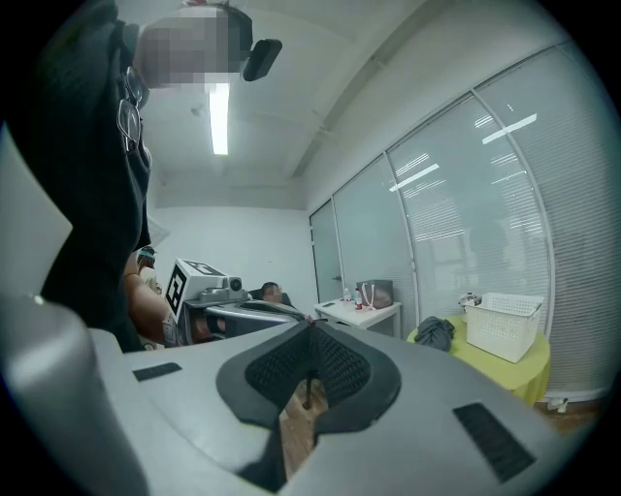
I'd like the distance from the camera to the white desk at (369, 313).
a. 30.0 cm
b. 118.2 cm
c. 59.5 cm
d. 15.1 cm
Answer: b. 118.2 cm
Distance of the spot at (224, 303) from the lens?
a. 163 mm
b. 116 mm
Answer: a. 163 mm
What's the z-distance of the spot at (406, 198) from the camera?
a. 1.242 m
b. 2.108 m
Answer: a. 1.242 m
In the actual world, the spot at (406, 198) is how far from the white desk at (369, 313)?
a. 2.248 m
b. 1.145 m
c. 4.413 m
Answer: b. 1.145 m
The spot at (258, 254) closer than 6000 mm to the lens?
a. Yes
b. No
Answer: a. Yes
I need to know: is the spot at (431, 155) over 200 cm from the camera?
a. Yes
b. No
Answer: b. No
